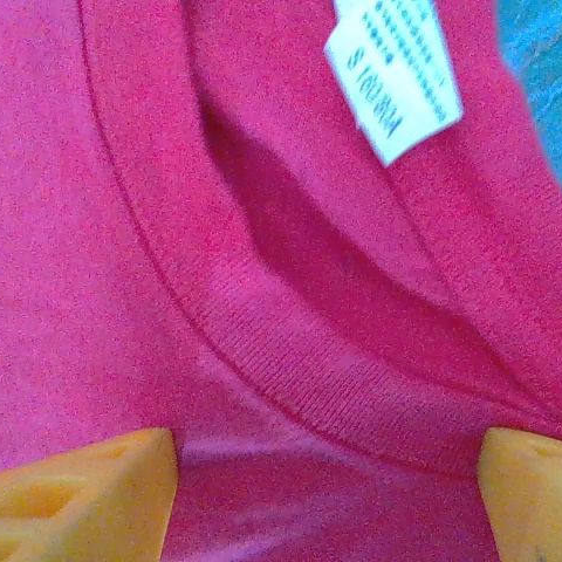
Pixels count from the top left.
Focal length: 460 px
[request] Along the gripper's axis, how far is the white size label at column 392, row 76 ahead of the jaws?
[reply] 0.4 inches
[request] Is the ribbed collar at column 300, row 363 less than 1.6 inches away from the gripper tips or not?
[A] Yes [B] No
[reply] A
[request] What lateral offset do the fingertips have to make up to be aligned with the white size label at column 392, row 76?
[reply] Right: 0.4 inches
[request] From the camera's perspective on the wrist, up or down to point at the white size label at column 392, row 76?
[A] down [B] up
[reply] B
